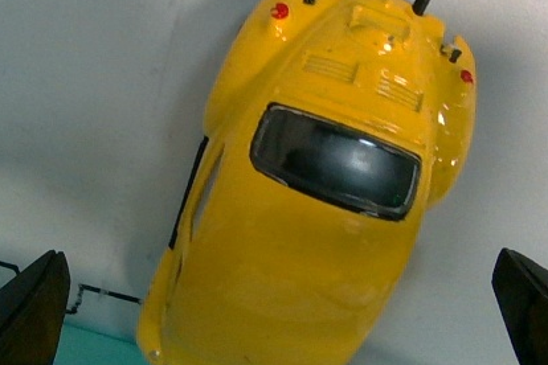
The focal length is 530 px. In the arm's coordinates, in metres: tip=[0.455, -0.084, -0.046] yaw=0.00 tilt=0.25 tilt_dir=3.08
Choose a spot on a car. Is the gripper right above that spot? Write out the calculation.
Car: at (311, 202)
Going straight down, the gripper lands at: (270, 255)
Gap right in the image ≈ 0.007 m
Gap up in the image ≈ 0.019 m
Image right, in the arm's axes = (cos(yaw), sin(yaw)) = (cos(0.00), sin(0.00)) = (1.000, 0.000)
Image up, in the arm's axes = (-sin(yaw), cos(yaw)) = (0.000, 1.000)
Move = gap right × image right + gap up × image up = 0.007 × (1.000, 0.000) + 0.019 × (0.000, 1.000) = (0.007, 0.019) m
Goal = tip + move = (0.455, -0.084) + (0.007, 0.019) = (0.462, -0.065) m
Length of the move = √(0.007² + 0.019²) = 0.02025 m
Lined up (within 0.02 m)? 0.02025 ≥ 0.02, so no
